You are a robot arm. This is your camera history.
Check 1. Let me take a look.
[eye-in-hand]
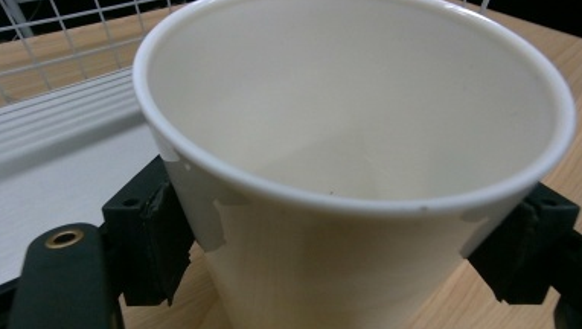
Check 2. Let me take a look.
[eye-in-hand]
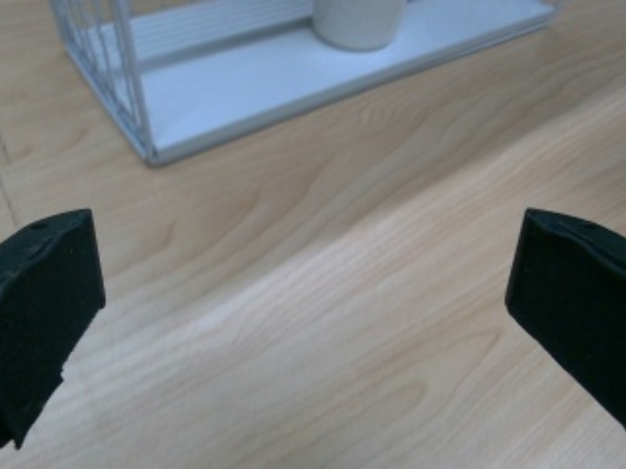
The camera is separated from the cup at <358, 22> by 0.30 meters.
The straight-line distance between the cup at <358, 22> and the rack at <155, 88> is 0.15 meters.
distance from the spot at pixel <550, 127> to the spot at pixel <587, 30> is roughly 0.19 meters
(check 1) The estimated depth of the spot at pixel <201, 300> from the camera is 0.15 meters.
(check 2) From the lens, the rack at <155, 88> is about 0.26 meters away.
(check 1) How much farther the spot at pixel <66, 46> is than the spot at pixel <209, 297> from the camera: 0.17 meters.
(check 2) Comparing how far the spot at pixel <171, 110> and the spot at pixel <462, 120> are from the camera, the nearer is the spot at pixel <171, 110>.
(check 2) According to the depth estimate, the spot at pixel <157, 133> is 0.24 meters from the camera.
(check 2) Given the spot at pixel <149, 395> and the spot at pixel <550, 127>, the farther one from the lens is the spot at pixel <550, 127>.
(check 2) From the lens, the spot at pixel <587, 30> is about 0.43 meters away.
